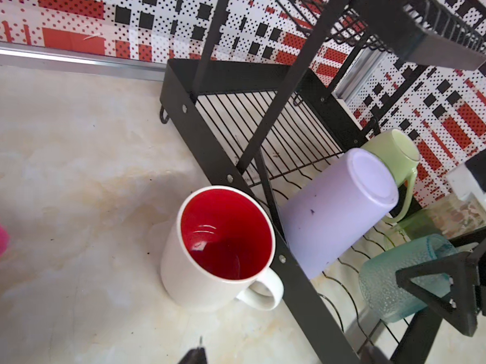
Q: Would nudging the camera leftward bring the cup closer to the middle of the view?
A: no
Q: Suppose the photo is turned upside down. Does the cup end up nearer the bottom than the pale-green mug?
A: no
Q: Should someone who says the cup appears right of the gripper in the wrist camera view be corrected?
A: no
Q: Scanning the gripper left-to-right across the camera view, does it line up with the pale-green mug before or after crossing where it is now?
A: after
Q: If the wrist camera were remounted upside down, on which side of the pale-green mug would the gripper show up in its photos, right or left?
A: right
